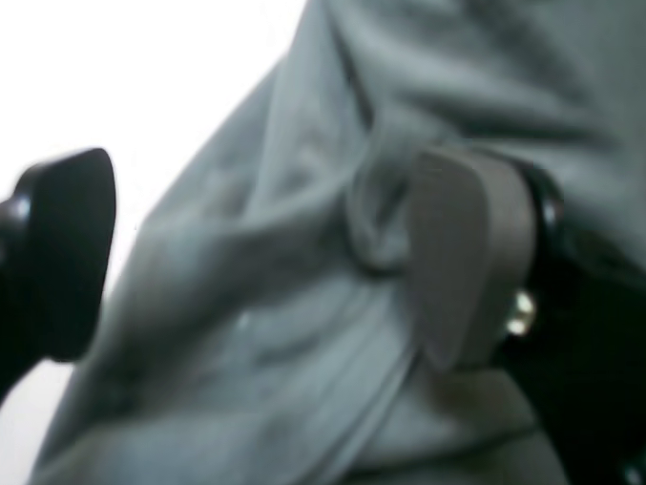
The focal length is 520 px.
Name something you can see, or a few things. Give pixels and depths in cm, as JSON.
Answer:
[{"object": "t-shirt", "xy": [508, 6], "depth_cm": 13.6}]

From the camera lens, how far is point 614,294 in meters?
0.07

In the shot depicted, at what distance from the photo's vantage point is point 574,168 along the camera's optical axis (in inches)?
5.60

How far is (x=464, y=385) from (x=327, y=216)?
5.4 centimetres

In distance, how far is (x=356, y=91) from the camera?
13.5cm

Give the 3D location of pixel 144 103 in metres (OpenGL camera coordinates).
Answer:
(-0.056, 0.043, -0.154)

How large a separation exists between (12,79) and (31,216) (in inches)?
3.97

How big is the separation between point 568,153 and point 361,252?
0.205 ft

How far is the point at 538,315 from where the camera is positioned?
0.08 metres

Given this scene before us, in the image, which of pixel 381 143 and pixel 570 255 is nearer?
pixel 570 255

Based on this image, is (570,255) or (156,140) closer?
(570,255)

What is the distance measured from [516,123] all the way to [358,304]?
0.06 m

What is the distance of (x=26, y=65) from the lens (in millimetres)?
149

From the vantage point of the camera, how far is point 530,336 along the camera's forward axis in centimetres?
8.4

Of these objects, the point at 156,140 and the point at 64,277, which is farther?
the point at 156,140

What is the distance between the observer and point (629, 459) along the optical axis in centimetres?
7.4

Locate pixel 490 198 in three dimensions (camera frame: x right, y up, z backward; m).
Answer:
(0.024, 0.007, -0.079)

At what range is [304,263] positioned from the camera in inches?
5.08
